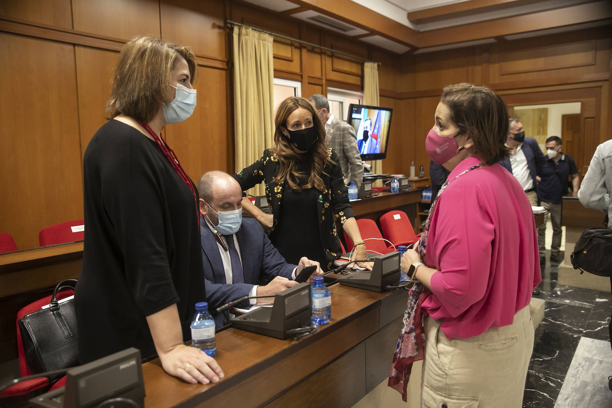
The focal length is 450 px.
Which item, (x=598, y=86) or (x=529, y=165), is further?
(x=598, y=86)

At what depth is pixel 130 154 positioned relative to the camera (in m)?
1.03

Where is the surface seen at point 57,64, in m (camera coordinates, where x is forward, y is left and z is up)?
(3.61, 2.01, 1.13)

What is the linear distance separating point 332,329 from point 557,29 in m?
7.02

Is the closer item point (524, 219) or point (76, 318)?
point (76, 318)

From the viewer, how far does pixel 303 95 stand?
6.00m

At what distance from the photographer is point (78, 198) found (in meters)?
3.83

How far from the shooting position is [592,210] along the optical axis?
491 centimetres

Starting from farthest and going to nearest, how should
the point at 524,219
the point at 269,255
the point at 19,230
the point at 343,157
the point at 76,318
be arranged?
the point at 343,157, the point at 19,230, the point at 269,255, the point at 524,219, the point at 76,318

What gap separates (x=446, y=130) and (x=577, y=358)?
8.25 ft

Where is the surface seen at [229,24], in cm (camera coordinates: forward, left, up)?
(492, 85, 198)

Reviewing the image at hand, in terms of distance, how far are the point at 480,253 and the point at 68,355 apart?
4.41 ft

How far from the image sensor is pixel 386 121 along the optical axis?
6.75 meters

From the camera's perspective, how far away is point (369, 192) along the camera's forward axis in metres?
4.67

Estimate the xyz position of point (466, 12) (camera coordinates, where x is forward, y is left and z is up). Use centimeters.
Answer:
(675, -243, 289)

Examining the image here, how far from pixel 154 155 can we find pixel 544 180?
567cm

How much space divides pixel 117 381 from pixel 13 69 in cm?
332

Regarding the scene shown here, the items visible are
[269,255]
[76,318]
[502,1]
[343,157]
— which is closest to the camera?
[76,318]

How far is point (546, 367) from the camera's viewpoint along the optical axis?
2898 mm

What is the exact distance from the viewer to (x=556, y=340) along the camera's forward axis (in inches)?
130

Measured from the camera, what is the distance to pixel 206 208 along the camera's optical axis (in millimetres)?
1915

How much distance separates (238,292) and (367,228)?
6.05 feet

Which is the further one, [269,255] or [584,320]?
[584,320]
